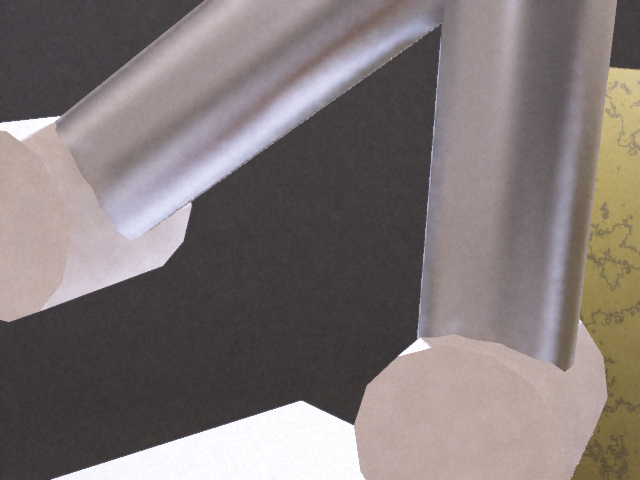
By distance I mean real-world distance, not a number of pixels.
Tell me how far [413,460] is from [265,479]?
1.022ft

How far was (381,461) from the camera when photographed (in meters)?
0.46

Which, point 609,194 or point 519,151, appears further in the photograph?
point 609,194

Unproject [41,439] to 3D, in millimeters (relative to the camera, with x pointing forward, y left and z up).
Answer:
(2835, 815, -584)

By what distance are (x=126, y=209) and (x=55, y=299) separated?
0.06 metres

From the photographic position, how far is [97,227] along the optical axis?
495 millimetres

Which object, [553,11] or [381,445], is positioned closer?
[553,11]

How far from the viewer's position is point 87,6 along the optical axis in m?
2.74

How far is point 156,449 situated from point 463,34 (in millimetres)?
482

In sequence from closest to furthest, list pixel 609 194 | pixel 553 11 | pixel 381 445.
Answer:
pixel 553 11
pixel 381 445
pixel 609 194

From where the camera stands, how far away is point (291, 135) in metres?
3.07

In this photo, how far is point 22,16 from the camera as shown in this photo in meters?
2.68

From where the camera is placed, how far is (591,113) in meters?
0.43

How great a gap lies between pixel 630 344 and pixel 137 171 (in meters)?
0.64

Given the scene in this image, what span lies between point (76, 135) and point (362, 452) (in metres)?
0.21

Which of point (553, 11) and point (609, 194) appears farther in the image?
point (609, 194)

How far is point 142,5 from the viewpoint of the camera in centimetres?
280.0

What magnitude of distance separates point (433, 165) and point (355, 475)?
14.69 inches

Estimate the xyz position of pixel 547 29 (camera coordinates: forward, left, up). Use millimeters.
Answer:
(413, -97, 90)

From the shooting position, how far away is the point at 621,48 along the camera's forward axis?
3.48 meters

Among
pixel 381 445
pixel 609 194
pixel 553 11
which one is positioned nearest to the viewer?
pixel 553 11

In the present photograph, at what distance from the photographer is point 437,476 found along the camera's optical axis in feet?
1.48

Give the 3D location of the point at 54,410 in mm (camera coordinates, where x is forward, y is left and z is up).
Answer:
(2985, 818, -525)
